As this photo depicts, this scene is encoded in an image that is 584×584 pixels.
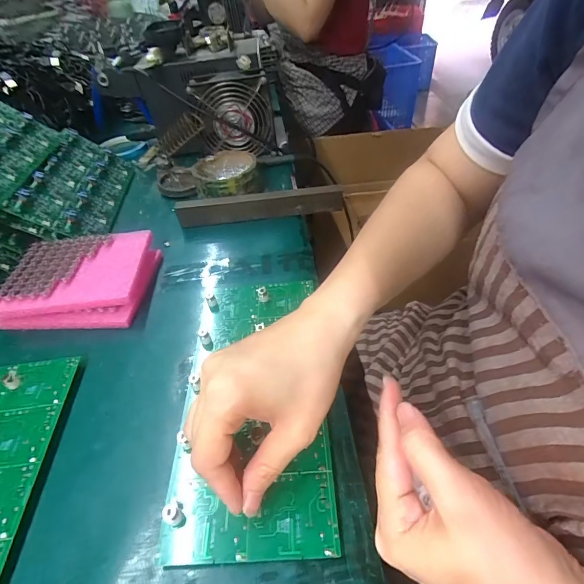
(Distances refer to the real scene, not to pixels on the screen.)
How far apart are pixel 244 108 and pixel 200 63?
0.096m

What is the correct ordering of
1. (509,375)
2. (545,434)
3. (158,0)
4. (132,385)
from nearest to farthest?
(545,434) → (509,375) → (132,385) → (158,0)

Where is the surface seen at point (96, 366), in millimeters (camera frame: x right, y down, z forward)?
(-177, 67, 322)

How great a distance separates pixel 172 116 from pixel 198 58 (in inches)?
3.76

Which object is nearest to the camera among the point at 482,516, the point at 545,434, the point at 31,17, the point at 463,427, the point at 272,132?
the point at 482,516

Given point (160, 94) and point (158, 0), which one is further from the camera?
point (158, 0)

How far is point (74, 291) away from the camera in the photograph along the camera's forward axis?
0.349m

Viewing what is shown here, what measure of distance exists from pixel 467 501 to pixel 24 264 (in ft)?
1.434

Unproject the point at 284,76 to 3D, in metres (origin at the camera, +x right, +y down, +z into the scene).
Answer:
(-0.024, -0.684, 1.128)

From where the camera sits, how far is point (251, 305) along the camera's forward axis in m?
0.350

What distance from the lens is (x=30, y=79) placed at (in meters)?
0.567

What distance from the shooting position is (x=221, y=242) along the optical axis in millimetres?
446

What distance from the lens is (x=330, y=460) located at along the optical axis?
24.0 centimetres

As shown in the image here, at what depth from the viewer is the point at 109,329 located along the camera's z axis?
0.352m

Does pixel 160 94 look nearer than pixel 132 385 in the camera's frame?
No

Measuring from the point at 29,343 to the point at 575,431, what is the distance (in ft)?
1.424

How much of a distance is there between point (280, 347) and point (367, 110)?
4.100ft

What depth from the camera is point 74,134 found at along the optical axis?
53.7 centimetres

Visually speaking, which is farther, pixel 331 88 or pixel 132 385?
pixel 331 88

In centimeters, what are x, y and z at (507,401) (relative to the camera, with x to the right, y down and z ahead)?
(13.1, 6.7, 21.5)

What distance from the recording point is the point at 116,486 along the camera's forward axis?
0.808 feet

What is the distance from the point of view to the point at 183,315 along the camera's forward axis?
36.3 cm

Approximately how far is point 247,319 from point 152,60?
0.427 m
